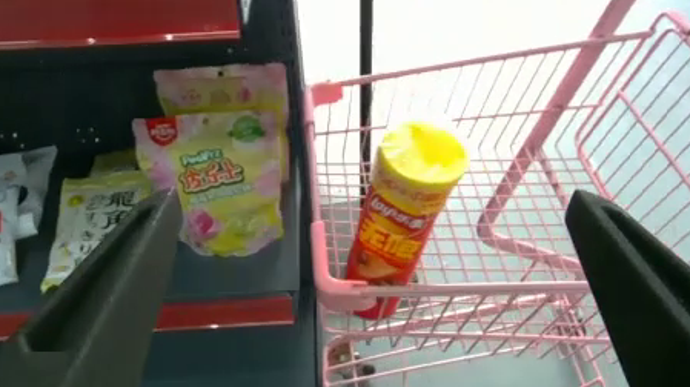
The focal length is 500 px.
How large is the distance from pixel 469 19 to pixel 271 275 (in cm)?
190.7

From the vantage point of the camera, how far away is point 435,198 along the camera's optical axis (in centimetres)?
39.5

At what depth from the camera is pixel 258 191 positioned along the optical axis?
641 millimetres

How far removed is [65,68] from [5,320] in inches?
14.03

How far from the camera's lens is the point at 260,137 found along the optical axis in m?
0.61

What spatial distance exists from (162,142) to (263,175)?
0.416 feet

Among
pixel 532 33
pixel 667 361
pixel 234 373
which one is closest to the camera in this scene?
pixel 667 361

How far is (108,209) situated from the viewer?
718 millimetres

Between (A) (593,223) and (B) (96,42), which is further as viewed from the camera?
(B) (96,42)

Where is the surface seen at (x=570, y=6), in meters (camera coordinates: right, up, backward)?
(0.992, 0.817, -2.309)

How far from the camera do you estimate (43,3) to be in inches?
13.92

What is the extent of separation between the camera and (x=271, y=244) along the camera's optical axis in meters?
0.71

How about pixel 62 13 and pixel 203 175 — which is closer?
pixel 62 13

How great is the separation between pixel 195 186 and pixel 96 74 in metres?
0.26

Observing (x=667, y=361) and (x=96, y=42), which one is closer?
(x=667, y=361)

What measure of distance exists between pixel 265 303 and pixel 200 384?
0.42 meters

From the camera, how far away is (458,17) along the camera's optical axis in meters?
2.27

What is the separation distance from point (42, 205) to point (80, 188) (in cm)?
7.0

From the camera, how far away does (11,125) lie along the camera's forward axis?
0.79 meters

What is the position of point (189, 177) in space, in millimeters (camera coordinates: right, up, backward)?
(-190, 19, -622)

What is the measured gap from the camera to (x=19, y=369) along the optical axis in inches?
2.73

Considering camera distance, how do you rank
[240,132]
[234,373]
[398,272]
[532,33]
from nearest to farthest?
1. [398,272]
2. [240,132]
3. [234,373]
4. [532,33]

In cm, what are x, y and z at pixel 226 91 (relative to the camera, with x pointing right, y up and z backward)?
(-15.7, 13.4, -68.1)
